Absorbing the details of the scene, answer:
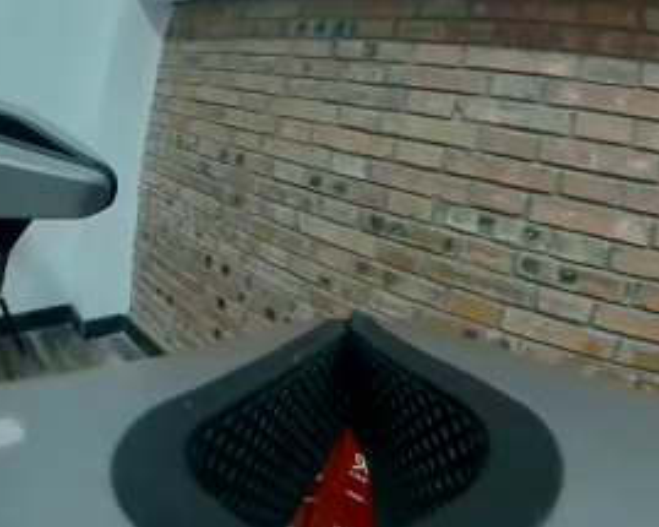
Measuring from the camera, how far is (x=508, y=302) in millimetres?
733

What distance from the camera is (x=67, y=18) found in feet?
3.286

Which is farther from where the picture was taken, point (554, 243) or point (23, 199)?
point (554, 243)

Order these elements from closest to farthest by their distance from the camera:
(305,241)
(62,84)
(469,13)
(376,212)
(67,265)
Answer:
(469,13), (376,212), (305,241), (62,84), (67,265)

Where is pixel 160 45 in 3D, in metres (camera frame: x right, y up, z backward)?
(-0.712, 0.836, -1.251)

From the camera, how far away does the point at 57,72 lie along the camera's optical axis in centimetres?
107.1

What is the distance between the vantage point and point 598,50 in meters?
0.517

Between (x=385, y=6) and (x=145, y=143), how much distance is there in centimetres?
112.1

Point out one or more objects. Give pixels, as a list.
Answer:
- box (339, 506)

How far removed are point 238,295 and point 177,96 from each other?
756 millimetres

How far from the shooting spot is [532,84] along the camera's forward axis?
60.6 centimetres

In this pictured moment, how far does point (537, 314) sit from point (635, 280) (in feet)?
0.660

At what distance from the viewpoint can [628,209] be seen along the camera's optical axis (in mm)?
568

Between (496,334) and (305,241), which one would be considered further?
(305,241)

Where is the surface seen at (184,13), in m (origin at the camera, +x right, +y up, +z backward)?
(-0.584, 0.917, -1.152)

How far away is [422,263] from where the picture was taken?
821mm

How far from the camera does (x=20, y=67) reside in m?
0.982

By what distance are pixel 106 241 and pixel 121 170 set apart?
1.010 feet
